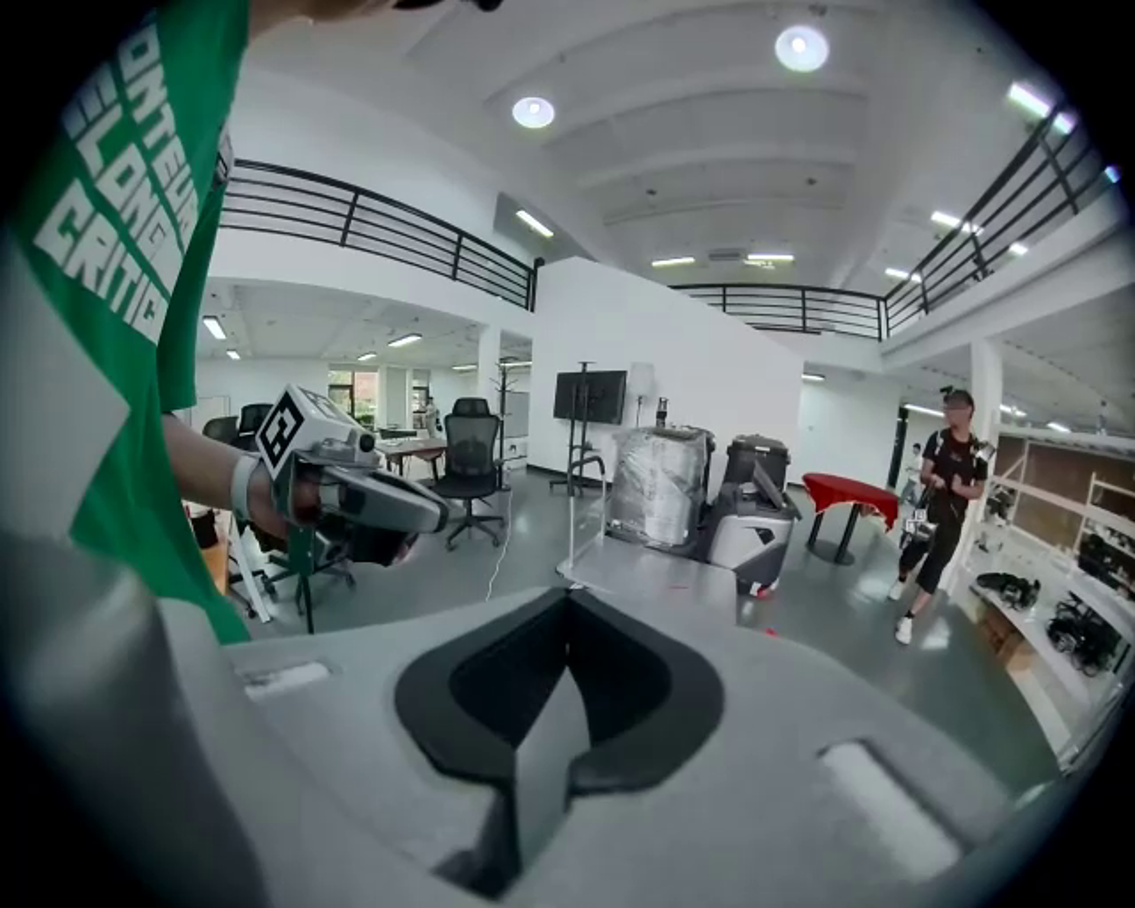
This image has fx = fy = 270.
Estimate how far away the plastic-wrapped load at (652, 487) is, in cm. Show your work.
Actual size ≈ 68.2 cm
Edges: (612, 484), (702, 491)
Size in the image = √((702 − 612)² + (491 − 484)²) = 90 px
Depth = focal length × actual size ÷ size in the image = 270 × 68.2 ÷ 90 = 204.6 cm
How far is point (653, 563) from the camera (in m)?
1.718
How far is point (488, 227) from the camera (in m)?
3.337
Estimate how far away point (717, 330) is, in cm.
282.1
